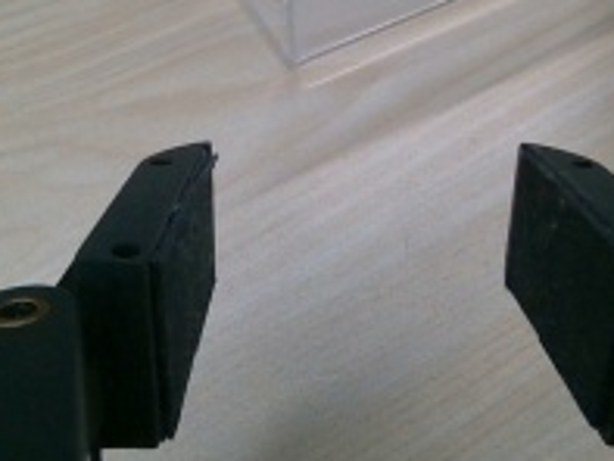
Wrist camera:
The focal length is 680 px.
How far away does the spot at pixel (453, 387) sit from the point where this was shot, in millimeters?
141 millimeters
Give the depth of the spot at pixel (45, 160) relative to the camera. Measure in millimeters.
170 millimeters
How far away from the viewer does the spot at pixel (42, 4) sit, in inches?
7.7 inches
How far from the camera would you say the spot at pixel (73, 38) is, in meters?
0.189 meters
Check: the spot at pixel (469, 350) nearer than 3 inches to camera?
no
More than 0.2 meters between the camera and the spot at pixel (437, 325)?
no
